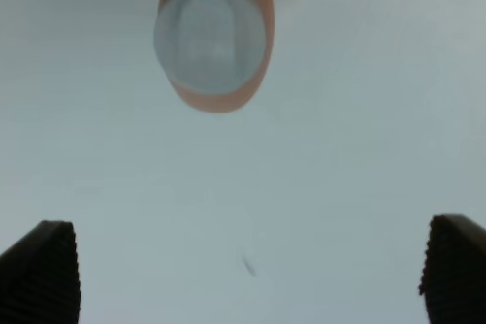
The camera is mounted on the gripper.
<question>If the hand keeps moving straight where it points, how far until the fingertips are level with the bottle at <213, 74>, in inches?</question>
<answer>2.7 inches.</answer>
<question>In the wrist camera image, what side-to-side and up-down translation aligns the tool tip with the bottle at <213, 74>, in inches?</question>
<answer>Left 0.3 inches / up 0.4 inches.</answer>
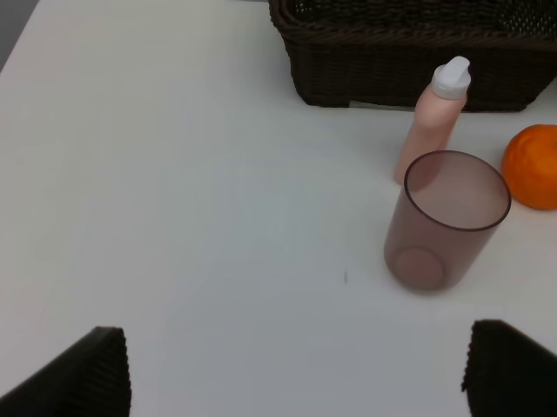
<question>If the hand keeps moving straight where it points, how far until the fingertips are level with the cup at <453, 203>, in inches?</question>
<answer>9.8 inches.</answer>
